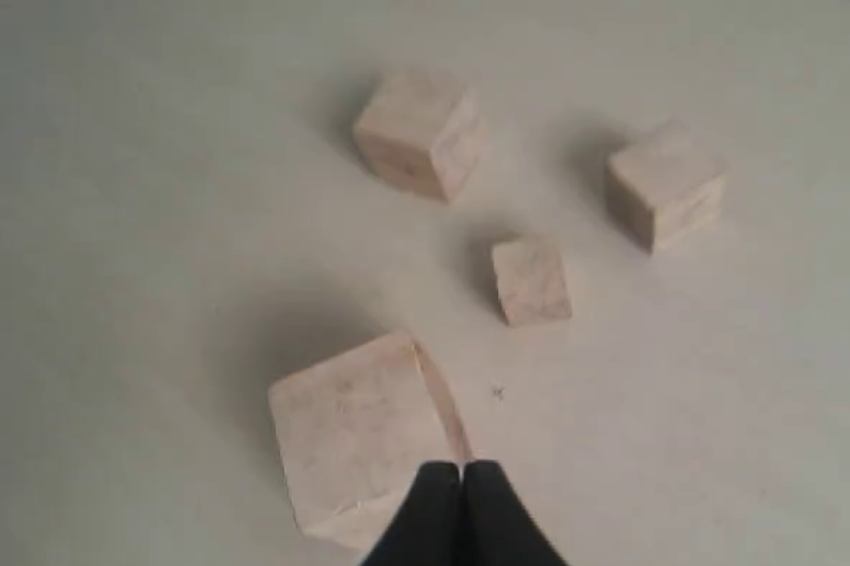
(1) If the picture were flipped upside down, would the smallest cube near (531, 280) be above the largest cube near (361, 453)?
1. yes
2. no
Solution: 2
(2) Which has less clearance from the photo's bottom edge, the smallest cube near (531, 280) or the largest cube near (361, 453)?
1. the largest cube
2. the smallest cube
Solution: 1
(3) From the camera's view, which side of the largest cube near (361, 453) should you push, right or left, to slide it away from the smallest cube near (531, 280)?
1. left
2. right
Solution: 2
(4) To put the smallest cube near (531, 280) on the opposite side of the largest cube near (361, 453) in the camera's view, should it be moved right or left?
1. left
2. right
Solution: 1
